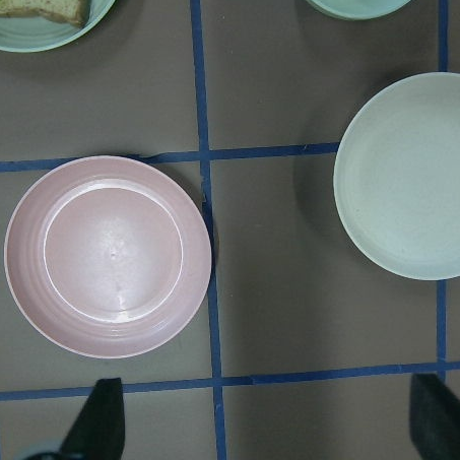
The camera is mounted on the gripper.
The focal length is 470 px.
- So how far away from us is the pink plate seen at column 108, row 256 in this picture?
- roughly 489 millimeters
- Test item: indicate whether the pink plate is located left or right of the gripper.
- left
